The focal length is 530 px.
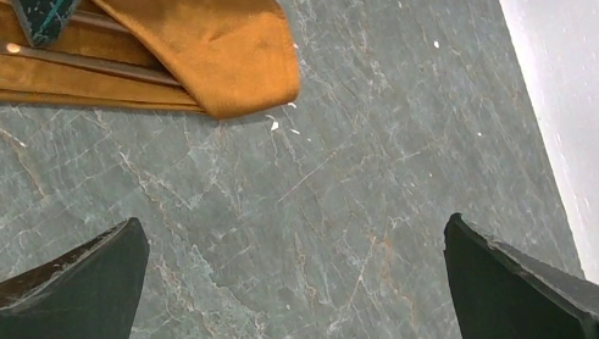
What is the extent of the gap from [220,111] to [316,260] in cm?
12.2

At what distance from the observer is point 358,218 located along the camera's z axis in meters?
0.397

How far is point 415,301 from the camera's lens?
0.414 meters

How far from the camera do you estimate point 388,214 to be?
418mm

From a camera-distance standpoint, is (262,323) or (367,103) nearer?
(262,323)

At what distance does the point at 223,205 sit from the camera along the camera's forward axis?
1.080 feet

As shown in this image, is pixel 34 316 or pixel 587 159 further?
pixel 587 159

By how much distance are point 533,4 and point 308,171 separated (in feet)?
1.304

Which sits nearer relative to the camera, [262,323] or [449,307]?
[262,323]

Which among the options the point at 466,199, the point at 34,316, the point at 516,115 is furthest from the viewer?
the point at 516,115

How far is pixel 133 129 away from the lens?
0.997ft

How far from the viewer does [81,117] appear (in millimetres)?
287

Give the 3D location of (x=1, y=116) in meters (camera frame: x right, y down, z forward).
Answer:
(-0.149, -0.027, 0.263)

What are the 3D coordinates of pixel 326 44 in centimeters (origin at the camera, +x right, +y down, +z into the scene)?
(2.1, -9.8, 41.7)

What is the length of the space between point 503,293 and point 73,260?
8.9 centimetres

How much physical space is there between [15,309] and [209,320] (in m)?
0.233

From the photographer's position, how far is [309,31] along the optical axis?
0.409 metres

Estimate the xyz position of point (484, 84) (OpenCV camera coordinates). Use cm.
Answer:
(19.3, -8.8, 54.8)

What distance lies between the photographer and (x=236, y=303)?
1.048ft

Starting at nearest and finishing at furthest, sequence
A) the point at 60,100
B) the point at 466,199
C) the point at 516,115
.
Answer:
the point at 60,100 → the point at 466,199 → the point at 516,115

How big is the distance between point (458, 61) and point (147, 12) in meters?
0.335

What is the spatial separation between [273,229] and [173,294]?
80mm

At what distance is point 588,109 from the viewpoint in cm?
58.2
